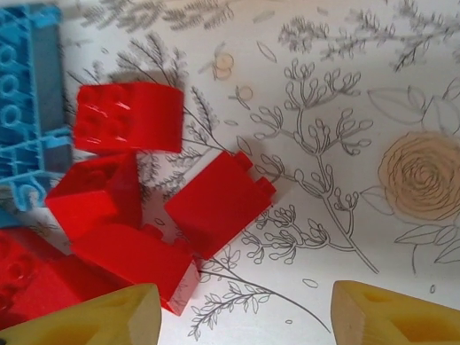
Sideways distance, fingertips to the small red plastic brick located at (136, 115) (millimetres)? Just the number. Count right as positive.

-49

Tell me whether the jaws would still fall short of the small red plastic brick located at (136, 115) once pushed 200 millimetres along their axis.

No.

